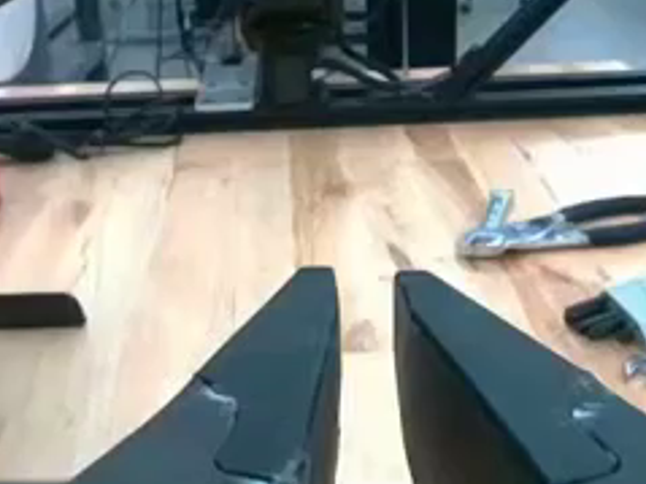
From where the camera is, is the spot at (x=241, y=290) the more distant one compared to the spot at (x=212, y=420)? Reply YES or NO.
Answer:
YES
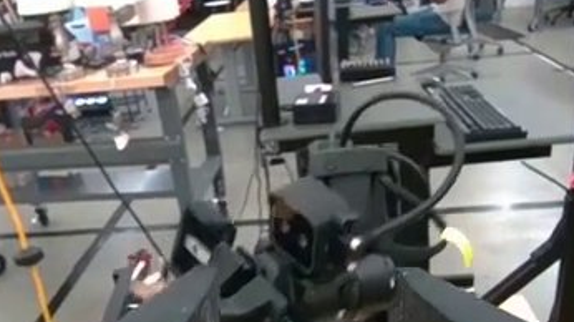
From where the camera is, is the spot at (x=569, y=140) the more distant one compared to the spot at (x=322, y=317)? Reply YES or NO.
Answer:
YES
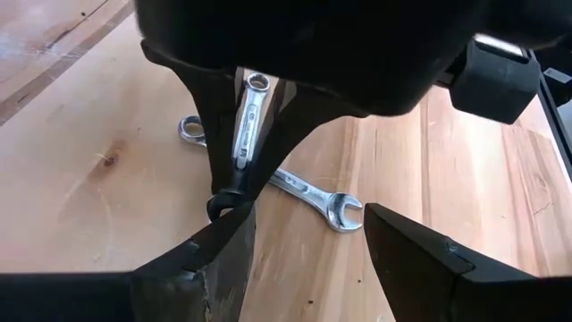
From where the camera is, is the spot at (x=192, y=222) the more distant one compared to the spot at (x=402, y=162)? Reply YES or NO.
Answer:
NO
